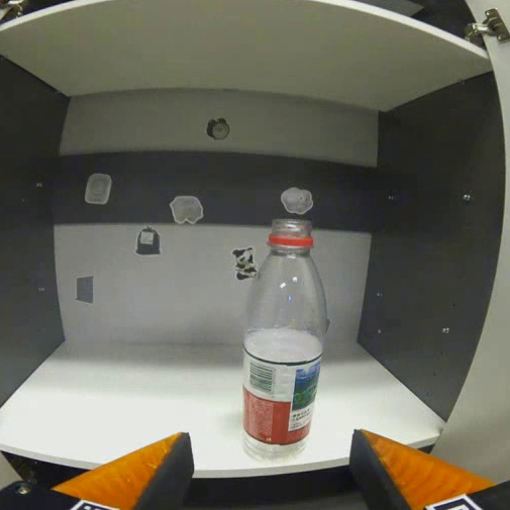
<question>check: width of the bottle < 3.5 centimeters? Write 1 for yes and 0 for no.</question>
<answer>0</answer>
